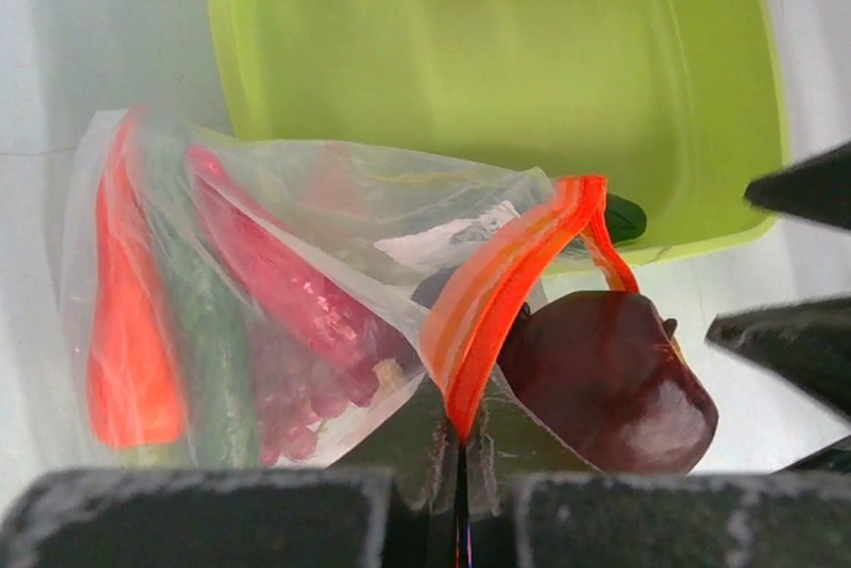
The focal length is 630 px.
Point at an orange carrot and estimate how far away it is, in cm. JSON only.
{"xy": [135, 393], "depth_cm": 27.4}
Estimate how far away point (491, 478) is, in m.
0.075
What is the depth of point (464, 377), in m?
0.105
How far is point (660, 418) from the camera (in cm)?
19.5
